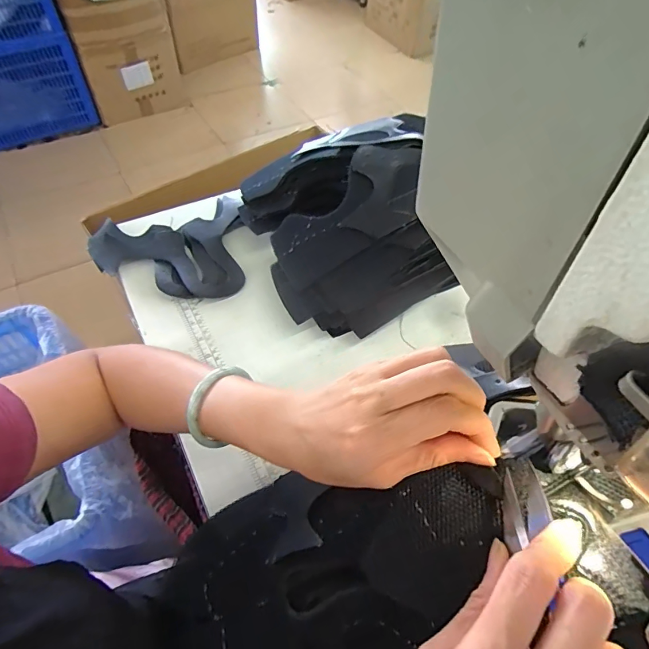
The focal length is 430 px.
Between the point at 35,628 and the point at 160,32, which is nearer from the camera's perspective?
the point at 35,628

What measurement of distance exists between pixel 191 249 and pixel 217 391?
13.25 inches

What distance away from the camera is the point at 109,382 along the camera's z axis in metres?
0.34

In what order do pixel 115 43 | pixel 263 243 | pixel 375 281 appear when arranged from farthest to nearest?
pixel 115 43
pixel 263 243
pixel 375 281

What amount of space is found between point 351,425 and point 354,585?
0.19m

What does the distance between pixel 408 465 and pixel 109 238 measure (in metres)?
0.52

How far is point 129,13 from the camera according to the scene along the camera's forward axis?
83.50 inches

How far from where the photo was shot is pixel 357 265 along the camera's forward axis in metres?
0.48

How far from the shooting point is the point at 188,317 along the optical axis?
20.96 inches

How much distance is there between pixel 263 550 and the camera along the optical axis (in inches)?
13.91

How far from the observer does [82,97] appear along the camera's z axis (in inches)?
90.20

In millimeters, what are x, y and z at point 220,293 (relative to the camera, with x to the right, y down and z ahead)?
(-133, -39, 552)

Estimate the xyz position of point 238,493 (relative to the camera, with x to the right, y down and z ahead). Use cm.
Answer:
(-8.1, 15.8, 40.4)

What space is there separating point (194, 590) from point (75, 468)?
0.34 meters

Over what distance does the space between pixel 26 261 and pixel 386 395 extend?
202.2 centimetres

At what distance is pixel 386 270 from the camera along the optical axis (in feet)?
1.56

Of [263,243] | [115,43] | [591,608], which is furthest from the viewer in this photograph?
[115,43]

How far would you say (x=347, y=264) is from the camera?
0.48m

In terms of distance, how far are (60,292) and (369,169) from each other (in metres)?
1.71

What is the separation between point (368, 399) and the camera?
217 mm

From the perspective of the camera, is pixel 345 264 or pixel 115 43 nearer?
pixel 345 264

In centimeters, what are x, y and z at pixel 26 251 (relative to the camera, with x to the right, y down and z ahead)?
(-123.4, -30.0, 179.2)

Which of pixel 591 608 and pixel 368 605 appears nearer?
pixel 591 608
